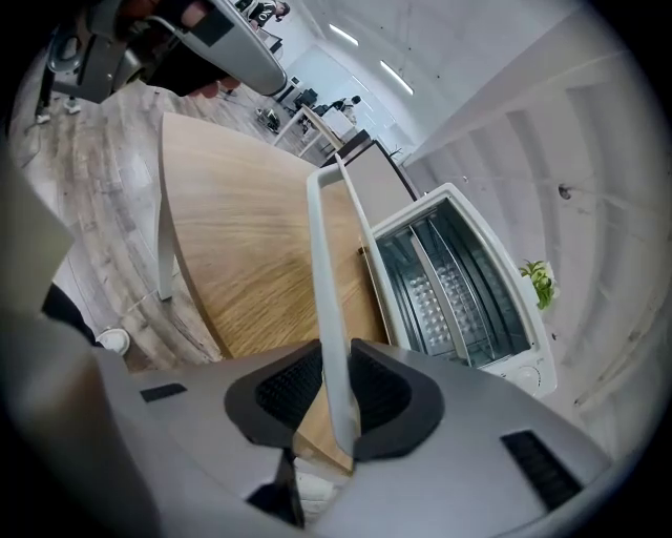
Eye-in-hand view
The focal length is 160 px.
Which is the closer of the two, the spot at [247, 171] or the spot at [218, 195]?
the spot at [218, 195]
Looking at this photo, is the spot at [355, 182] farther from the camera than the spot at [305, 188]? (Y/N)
Y
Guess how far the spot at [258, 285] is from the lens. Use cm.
approx. 15.1 centimetres
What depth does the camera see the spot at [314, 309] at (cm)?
approx. 19.9 centimetres
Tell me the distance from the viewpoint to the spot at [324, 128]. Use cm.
approx. 147.2 centimetres
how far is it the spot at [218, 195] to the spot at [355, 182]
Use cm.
approx. 79.1 centimetres
